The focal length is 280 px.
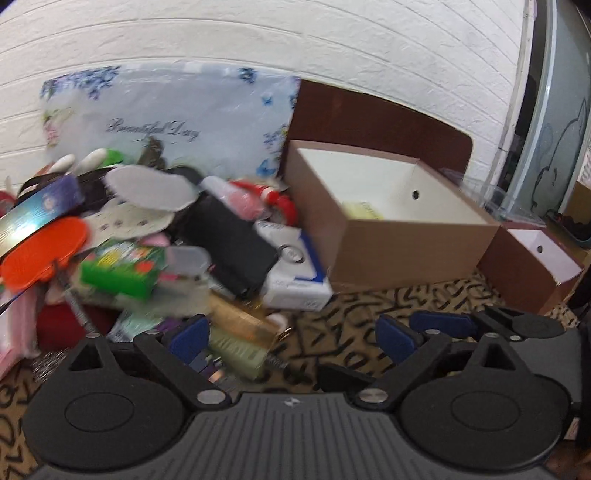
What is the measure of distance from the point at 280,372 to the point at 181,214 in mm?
227

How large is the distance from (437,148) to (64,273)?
2.275 feet

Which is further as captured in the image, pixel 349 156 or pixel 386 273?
pixel 349 156

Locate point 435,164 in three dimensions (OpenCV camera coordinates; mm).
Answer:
(340, -203, 564)

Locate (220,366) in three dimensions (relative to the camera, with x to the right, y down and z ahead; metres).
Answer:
(-0.063, 0.104, 0.226)

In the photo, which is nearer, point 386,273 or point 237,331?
point 237,331

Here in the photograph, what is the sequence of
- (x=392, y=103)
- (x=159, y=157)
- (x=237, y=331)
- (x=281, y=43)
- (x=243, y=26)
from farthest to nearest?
1. (x=392, y=103)
2. (x=281, y=43)
3. (x=243, y=26)
4. (x=159, y=157)
5. (x=237, y=331)

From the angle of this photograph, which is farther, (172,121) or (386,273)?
(172,121)

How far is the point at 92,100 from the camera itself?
0.322 m

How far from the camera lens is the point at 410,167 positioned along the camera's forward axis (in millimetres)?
545

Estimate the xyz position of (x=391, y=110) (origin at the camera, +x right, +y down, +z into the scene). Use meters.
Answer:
(0.201, -0.280, 0.474)

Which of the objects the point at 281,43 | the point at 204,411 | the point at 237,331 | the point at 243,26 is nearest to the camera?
the point at 204,411

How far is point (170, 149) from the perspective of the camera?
1.388ft

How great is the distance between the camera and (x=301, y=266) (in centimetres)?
31.7

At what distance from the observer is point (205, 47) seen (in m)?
0.354

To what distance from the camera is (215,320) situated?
24.0 cm

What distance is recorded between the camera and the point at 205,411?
5.5 centimetres

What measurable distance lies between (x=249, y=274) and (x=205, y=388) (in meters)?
0.221

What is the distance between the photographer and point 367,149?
50.4 centimetres

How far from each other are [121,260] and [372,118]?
0.489 metres

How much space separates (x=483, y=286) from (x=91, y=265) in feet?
1.865

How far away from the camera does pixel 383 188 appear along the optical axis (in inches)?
22.30

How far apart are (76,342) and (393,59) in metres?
0.672
